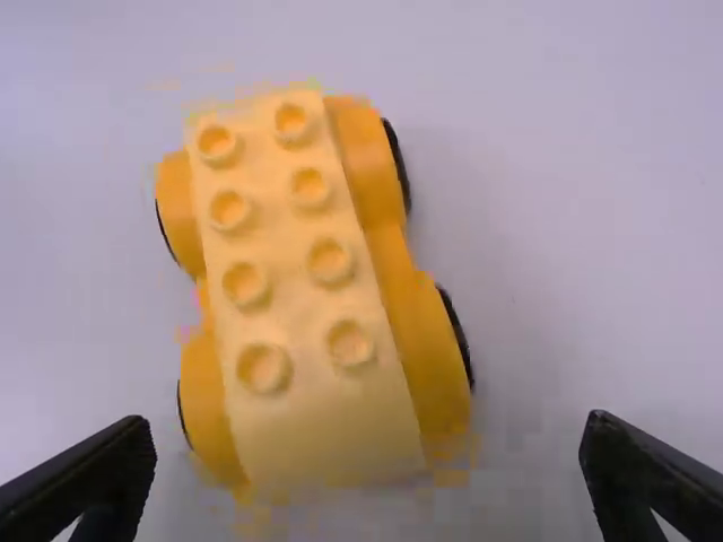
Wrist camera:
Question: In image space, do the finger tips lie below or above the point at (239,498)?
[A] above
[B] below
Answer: [A]

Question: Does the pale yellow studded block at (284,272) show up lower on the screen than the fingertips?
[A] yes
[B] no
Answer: [B]

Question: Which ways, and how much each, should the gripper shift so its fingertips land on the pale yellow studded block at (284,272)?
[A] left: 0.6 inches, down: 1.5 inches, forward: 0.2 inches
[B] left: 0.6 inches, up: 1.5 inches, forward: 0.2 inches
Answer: [B]

